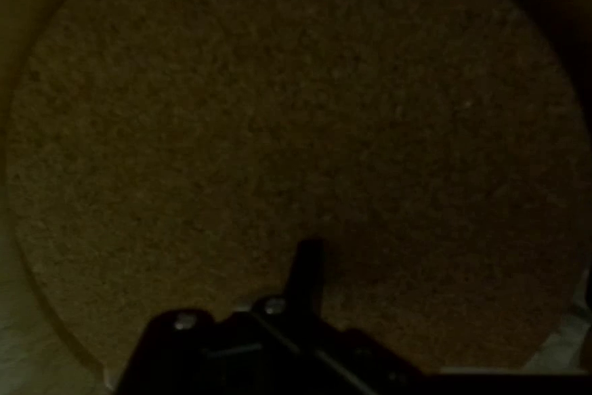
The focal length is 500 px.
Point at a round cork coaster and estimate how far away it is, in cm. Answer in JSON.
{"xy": [302, 129], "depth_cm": 14.7}
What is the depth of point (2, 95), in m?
0.15
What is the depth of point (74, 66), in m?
0.15
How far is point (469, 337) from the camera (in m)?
0.17
